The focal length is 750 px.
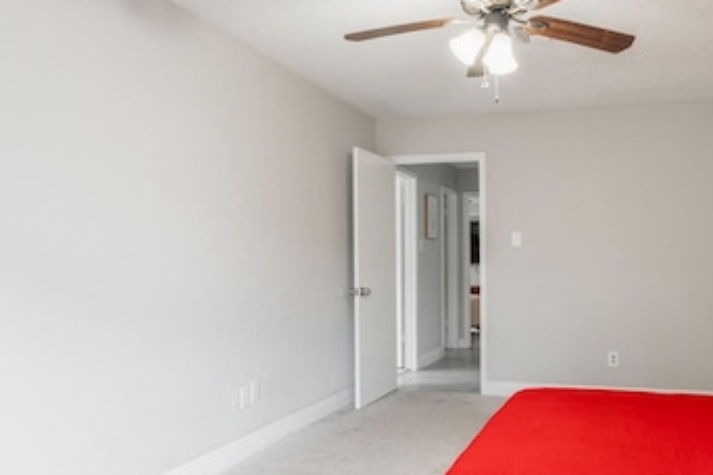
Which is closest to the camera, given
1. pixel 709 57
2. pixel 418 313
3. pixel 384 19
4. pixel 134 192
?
pixel 134 192

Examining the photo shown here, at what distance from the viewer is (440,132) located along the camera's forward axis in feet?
19.6

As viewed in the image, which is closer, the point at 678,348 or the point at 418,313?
the point at 678,348

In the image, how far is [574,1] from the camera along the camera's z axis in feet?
11.5

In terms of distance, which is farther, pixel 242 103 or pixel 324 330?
pixel 324 330

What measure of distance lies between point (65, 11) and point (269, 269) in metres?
1.89

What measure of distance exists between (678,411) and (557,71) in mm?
2243

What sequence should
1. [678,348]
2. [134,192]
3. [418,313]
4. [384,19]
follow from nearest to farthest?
1. [134,192]
2. [384,19]
3. [678,348]
4. [418,313]

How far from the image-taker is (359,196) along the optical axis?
525 centimetres

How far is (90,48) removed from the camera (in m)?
2.85

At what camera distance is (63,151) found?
8.75ft

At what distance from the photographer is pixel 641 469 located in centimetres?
244

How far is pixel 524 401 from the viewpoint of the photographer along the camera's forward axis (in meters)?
3.62

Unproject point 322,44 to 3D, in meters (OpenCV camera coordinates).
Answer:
(-0.19, -1.02, 4.11)

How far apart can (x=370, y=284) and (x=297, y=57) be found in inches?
69.5

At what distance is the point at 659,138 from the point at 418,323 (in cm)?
282

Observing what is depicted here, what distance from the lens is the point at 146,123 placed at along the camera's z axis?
3.18 m

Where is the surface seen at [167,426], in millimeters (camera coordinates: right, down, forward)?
(-836, 835, 3203)

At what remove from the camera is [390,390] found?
5.82m

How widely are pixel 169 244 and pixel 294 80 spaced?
5.77ft

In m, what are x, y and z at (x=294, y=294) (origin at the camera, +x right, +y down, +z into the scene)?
(-0.38, 0.36, 4.56)

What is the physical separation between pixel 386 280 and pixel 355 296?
0.71m

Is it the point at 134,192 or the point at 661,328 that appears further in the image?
the point at 661,328
